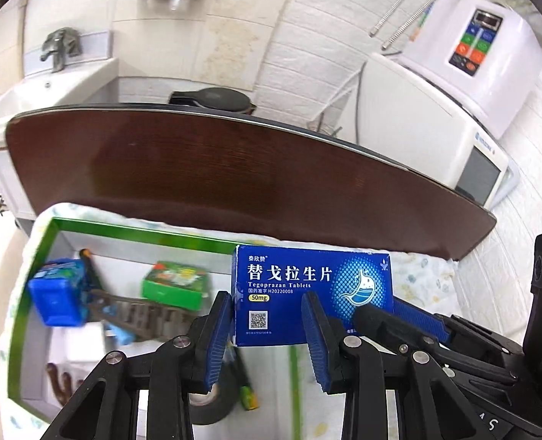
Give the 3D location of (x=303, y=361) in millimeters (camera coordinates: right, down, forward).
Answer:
(37, 158, 226)

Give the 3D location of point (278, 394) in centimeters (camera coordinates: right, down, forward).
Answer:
(0.8, 18.0, 19.4)

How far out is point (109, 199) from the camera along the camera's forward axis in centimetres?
23.2

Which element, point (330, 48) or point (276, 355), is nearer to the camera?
point (276, 355)

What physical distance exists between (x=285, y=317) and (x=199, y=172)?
164 mm

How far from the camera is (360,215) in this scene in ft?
0.94

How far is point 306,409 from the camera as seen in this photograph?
0.620 ft

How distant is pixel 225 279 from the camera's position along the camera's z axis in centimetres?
26.4

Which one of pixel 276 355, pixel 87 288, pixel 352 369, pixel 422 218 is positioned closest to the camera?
pixel 352 369

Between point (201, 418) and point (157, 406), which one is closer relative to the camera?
point (157, 406)

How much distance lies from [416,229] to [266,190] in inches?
9.90

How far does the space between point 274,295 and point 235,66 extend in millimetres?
678

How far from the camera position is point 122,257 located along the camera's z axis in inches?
9.24

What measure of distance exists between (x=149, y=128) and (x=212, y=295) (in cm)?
18.4

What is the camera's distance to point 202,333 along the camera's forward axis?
8.0cm

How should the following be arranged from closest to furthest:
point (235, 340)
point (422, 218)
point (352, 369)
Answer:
1. point (352, 369)
2. point (235, 340)
3. point (422, 218)

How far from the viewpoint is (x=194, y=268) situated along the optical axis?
24.7cm

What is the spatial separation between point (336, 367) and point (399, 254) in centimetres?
35.5

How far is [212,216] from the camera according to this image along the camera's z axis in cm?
27.3

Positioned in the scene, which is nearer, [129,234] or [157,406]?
[157,406]

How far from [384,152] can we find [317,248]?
311 mm

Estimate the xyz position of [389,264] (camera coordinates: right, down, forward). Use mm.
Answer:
(80, 29, 142)

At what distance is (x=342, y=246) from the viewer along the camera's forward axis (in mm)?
337
